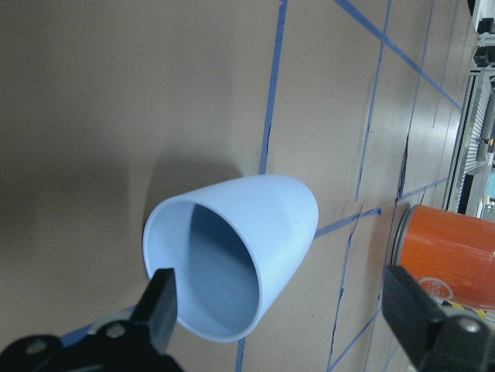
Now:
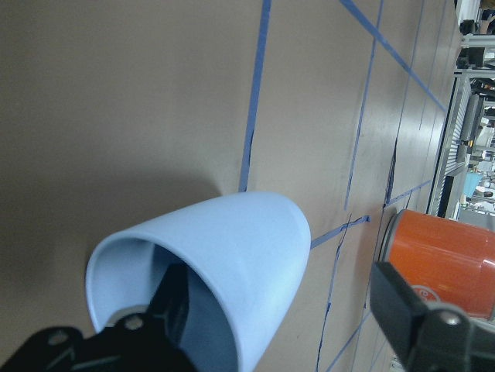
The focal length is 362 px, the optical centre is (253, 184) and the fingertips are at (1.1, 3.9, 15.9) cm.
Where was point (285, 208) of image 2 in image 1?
[295, 188]
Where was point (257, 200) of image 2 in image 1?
[274, 181]
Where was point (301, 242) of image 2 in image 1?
[309, 217]
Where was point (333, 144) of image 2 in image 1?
[343, 139]
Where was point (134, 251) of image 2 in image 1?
[178, 217]
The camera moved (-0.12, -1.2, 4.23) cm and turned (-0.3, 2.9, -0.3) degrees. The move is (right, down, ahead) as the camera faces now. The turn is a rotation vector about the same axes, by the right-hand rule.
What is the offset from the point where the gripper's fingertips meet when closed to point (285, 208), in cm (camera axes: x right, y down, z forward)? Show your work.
In image 1: (295, 188)
Lens distortion: small
Corrected for the turn = (295, 188) rotated by (0.3, -2.9, 0.3) degrees = (277, 186)
Shift in y = 186 − 208 = -22 px
Pixels from centre = 186 − 184 = 2 px
Depth = (focal length × move down − pixels from centre × move ahead) ÷ shift = (362 × (-1.2) − 2 × 4.23) ÷ (-22) = (-434.4 − 8.46) ÷ (-22) = -442.86 ÷ (-22) = 20.1 cm
Right of the camera = (x − centre x) × depth ÷ focal length = (285 − 253) × 20.1 ÷ 362 = 1.8 cm
Down from the camera = (y − centre y) × depth ÷ focal length = (208 − 184) × 20.1 ÷ 362 = 1.3 cm
Offset = (right, down, depth) − fingertips = (1.8, 1.3, 20.1) − (1.1, 3.9, 15.9) = (0.7, -2.6, 4.2) cm
Between the fingers? no
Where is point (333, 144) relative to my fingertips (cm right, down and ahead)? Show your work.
In image 1: (343, 139)
Lens distortion: small
Corrected for the turn = (343, 139) rotated by (0.3, -2.9, 0.3) degrees = (324, 138)
Shift in x = 324 − 333 = -9 px, too small to triangulate
Estimated depth ≈ 37.7 cm
Right of the camera = (x − centre x) × depth ÷ focal length = (333 − 253) × 37.7 ÷ 362 = 8.3 cm
Down from the camera = (y − centre y) × depth ÷ focal length = (144 − 184) × 37.7 ÷ 362 = -4.2 cm
Offset = (right, down, depth) − fingertips = (8.3, -4.2, 37.7) − (1.1, 3.9, 15.9) = (7.2, -8.1, 21.8) cm
Between the fingers? no
